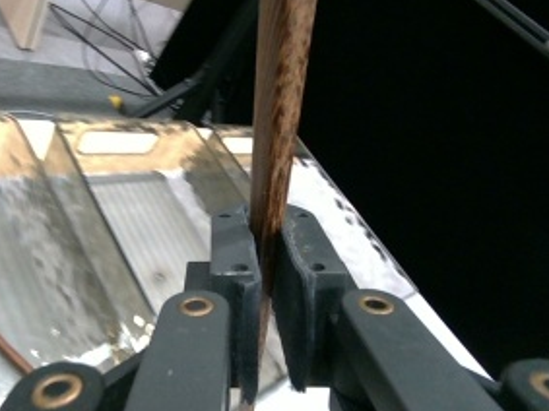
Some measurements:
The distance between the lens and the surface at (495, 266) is 1.2 metres.
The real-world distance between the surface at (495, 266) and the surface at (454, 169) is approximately 0.3 metres.
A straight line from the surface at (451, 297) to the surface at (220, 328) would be 1.3 metres long.
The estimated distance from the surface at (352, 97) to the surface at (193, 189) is 1.0 metres.
